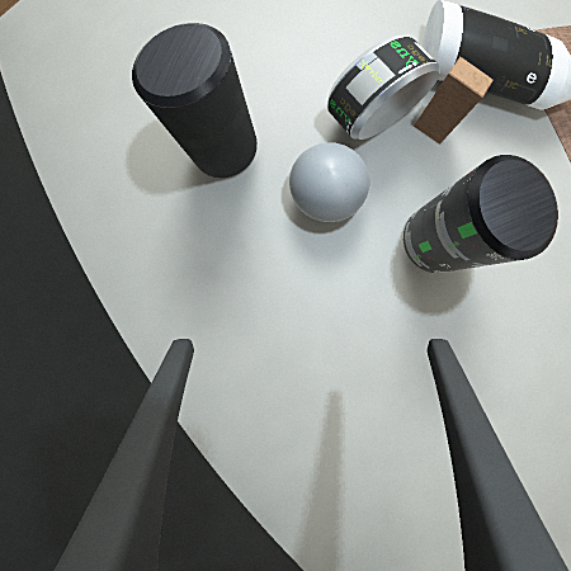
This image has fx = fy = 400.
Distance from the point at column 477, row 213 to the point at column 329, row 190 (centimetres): 10.5
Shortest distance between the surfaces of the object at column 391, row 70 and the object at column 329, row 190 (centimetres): 0.9
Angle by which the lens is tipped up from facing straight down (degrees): 3
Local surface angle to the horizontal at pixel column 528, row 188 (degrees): 0
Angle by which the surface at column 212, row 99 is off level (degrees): 89
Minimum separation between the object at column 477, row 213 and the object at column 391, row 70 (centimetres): 6.8
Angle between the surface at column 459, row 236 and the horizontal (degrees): 90
